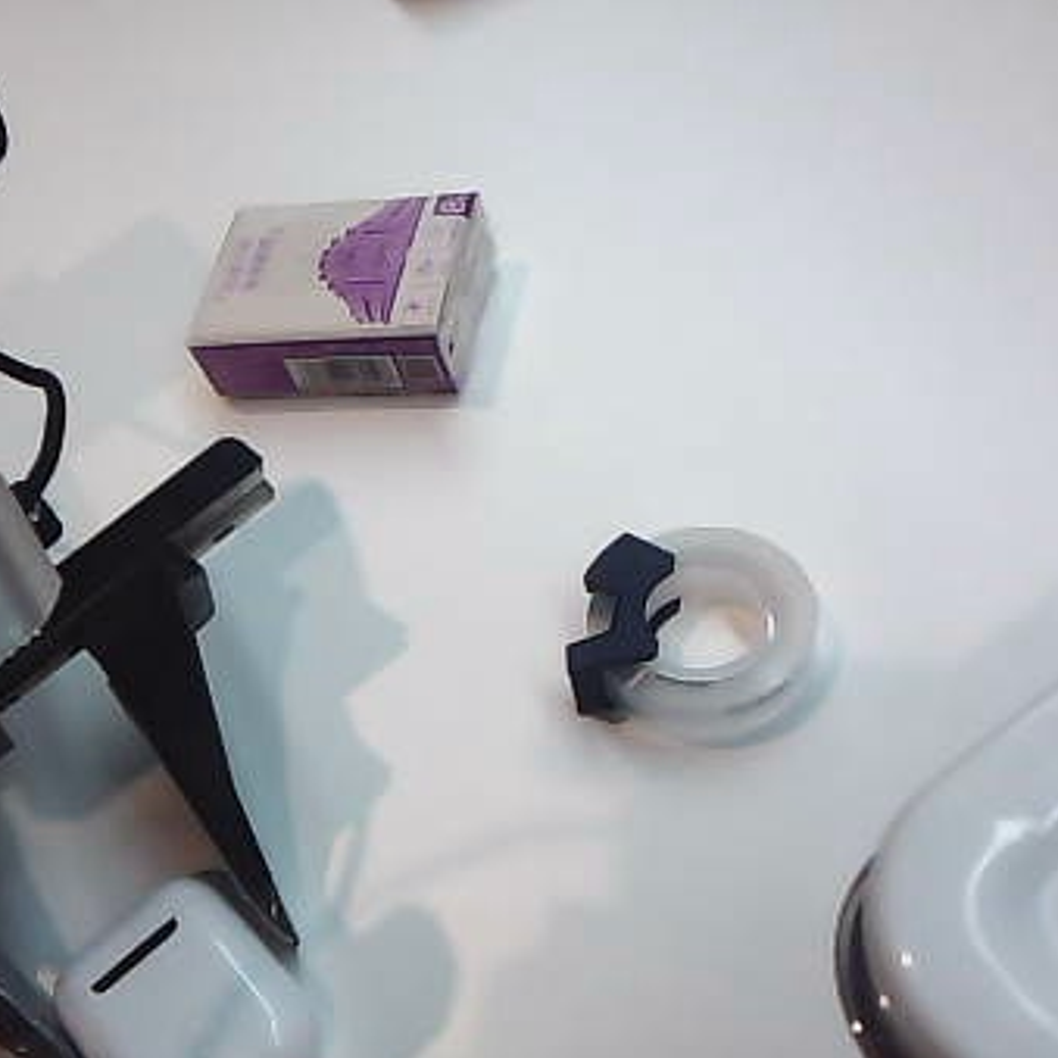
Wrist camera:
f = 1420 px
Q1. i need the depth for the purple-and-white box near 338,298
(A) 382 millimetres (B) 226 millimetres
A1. A

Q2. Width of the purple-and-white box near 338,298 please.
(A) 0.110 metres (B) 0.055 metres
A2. B

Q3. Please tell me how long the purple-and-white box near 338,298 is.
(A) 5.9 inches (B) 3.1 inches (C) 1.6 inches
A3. B

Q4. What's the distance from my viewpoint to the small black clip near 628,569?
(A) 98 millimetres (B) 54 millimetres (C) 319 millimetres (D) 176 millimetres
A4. C

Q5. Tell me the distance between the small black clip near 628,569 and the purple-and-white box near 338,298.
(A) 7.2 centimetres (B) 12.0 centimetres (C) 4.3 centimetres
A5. B

